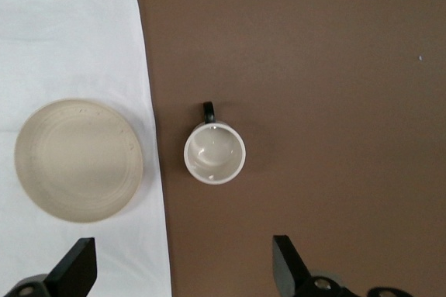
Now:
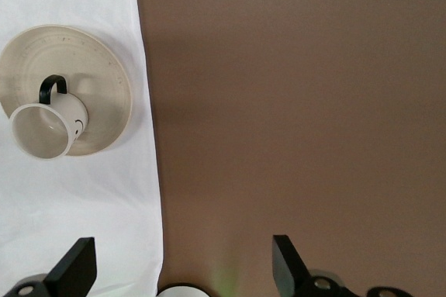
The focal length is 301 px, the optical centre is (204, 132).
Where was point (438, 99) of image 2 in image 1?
[433, 152]
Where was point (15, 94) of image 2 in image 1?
[31, 163]
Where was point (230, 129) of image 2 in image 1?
[238, 189]
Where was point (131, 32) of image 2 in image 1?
[142, 103]
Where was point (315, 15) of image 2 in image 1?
[308, 82]
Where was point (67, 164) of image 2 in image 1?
[75, 232]
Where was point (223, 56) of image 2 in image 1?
[227, 121]
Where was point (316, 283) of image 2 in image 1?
on the gripper
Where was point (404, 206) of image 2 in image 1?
[422, 264]
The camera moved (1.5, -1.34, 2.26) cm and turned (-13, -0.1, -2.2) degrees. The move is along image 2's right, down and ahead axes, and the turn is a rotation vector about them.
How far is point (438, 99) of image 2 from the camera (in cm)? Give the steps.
Match in image 1: (433, 152)
Lens distortion: small
With the camera's turn undone = (433, 152) rotated by (13, 0.1, 2.2) degrees = (436, 92)
Shift in y = 92 - 99 = -7 px, too small to triangulate
Depth ≈ 51.2 cm
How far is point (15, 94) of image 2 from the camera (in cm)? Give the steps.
Match in image 1: (31, 163)
Lens distortion: small
With the camera's turn undone = (31, 163) rotated by (13, 0.1, 2.2) degrees = (31, 88)
Shift in x = 31 - 15 = 16 px
Pixels from centre = 31 - 204 = -173 px
Depth = (focal length * move right - pixels from centre * move ahead) / shift = (301 * 1.5 - (-173) * 2.26) / 16 = (451.5 - (-390.98)) / 16 = 842.48 / 16 = 52.7 cm
